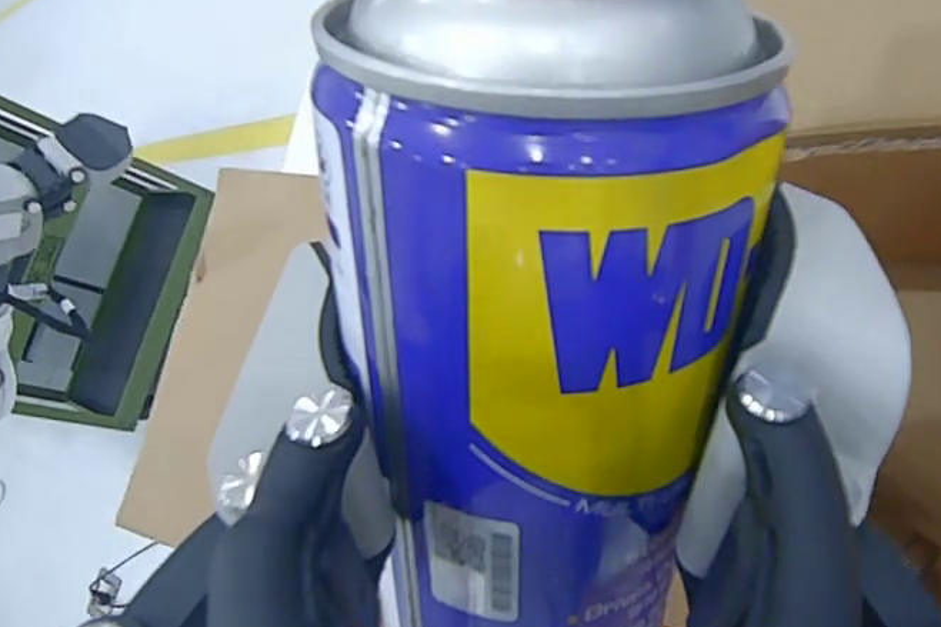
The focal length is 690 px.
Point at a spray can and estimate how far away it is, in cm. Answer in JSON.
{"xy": [553, 116], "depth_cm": 6.9}
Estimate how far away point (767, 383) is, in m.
0.081
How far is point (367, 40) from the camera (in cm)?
7.8
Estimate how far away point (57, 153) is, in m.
0.467
